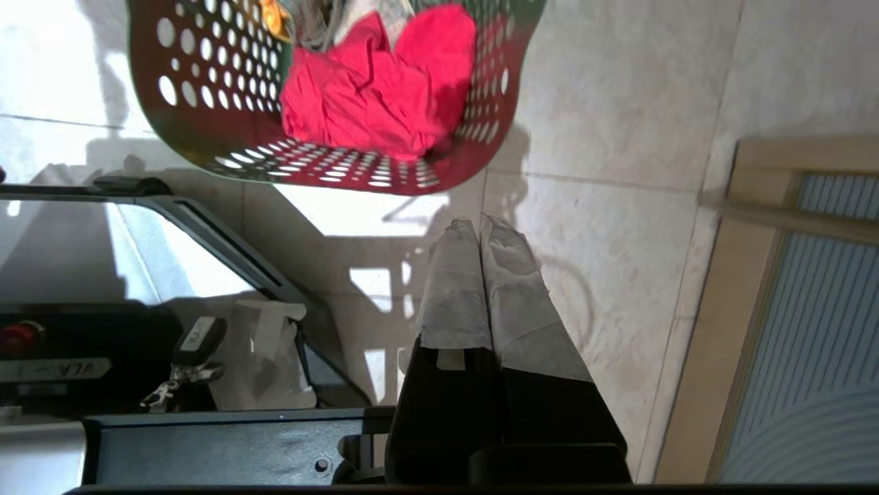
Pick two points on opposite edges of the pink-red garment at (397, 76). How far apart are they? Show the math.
Real span ≈ 19.7 cm
Endpoints: (294, 56), (467, 90)
Apparent span = √((467 - 294)² + (90 - 56)²) = 176 px
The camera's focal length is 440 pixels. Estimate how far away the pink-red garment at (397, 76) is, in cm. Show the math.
Depth = focal length · real span / apparent span = 440 · 19.7 / 176 = 49.2 cm
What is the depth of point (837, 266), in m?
0.501
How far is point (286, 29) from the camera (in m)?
0.504
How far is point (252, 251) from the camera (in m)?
0.444
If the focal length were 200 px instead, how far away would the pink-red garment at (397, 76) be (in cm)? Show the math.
Depth = focal length · real span / apparent span = 200 · 19.7 / 176 = 22.4 cm
